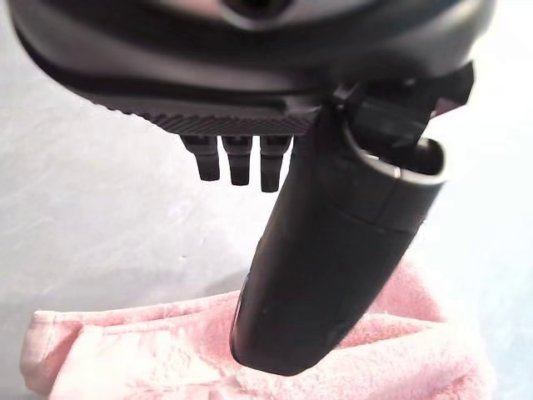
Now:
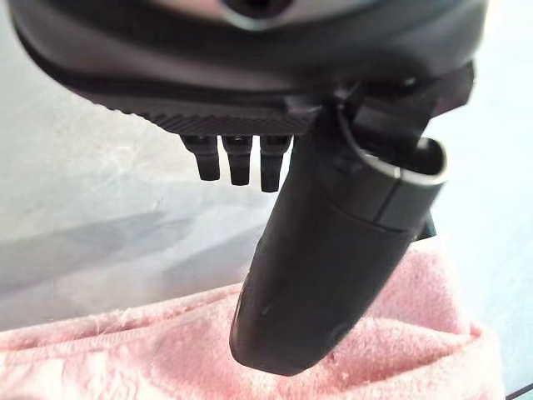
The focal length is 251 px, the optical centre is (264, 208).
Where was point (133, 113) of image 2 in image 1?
on the gripper
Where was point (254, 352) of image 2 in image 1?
on the gripper
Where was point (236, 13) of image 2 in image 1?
on the gripper
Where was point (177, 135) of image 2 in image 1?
on the gripper
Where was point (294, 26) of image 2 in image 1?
on the gripper
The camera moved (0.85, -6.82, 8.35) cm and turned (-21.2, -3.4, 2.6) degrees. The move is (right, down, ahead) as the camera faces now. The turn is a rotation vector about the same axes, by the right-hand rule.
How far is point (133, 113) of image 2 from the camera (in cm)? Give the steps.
In image 1: it moves with the camera, so can't triangulate
Depth ≈ 4.8 cm
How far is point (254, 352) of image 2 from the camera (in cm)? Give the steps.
In image 1: it moves with the camera, so can't triangulate
Depth ≈ 8.7 cm
